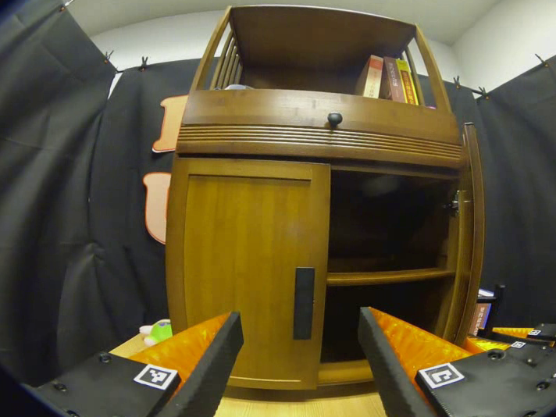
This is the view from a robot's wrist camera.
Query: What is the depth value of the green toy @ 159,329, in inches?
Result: About 24 inches
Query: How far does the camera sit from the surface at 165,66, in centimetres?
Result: About 100 centimetres
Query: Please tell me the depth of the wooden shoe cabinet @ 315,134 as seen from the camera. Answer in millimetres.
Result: About 418 millimetres
